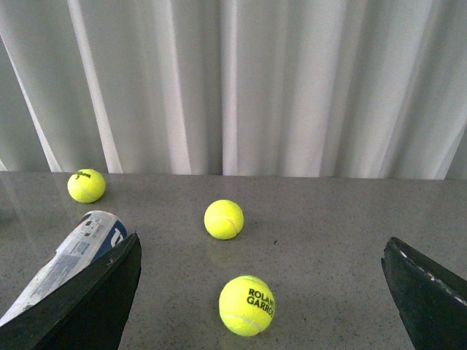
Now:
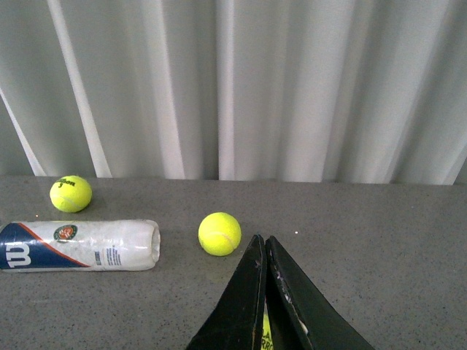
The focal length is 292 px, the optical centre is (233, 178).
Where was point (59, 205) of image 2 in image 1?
[76, 196]
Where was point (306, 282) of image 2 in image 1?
on the gripper
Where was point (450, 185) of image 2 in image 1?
[441, 180]
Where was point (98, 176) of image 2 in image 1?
[110, 171]
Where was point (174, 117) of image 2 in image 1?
[182, 116]
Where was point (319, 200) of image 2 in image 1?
[317, 192]
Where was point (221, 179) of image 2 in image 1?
[225, 174]
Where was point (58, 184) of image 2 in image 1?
[75, 176]
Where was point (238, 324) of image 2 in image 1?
on the gripper
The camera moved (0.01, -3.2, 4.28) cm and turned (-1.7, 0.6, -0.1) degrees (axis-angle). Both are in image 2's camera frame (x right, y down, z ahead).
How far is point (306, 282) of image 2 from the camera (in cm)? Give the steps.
Same point in image 1: it moves with the camera, so can't triangulate
Estimated depth ~ 7.5 cm
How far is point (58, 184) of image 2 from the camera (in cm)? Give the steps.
Same point in image 1: (75, 176)
Lens distortion: small
Without the rotation = (75, 176) rotated by (1.7, -0.6, 0.1) degrees = (71, 167)
Parallax in y = 167 - 184 = -17 px
Pixels from centre = 167 - 178 = -11 px
Depth = (focal length * move down - pixels from centre * move ahead) / parallax = (292 * (-3.2) - (-11) * 4.28) / (-17) = (-934.4 - (-47.08)) / (-17) = -887.32 / (-17) = 52.2 cm
